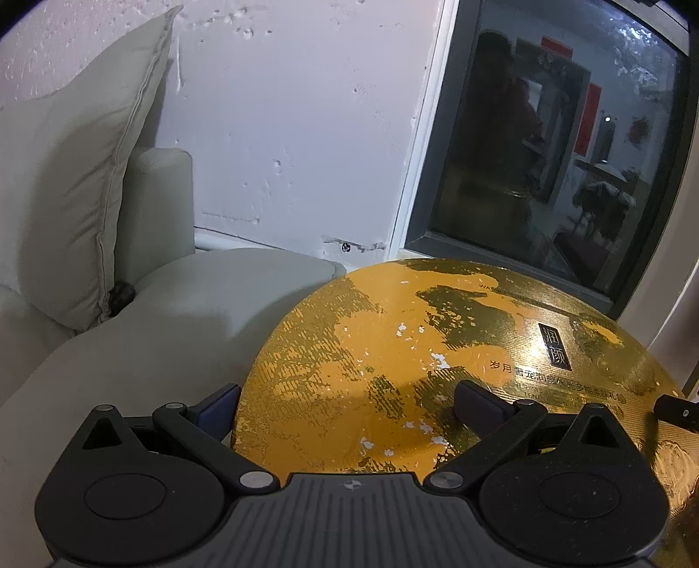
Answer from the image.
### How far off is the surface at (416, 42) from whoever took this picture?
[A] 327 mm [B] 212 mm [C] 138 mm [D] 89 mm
A

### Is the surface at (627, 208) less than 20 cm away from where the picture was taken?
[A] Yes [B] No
B

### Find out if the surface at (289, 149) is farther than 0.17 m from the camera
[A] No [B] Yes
B

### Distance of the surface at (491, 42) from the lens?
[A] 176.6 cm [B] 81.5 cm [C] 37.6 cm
C

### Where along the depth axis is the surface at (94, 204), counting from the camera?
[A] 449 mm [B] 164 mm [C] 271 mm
C

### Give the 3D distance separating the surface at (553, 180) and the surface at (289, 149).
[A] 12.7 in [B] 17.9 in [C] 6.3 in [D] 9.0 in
B

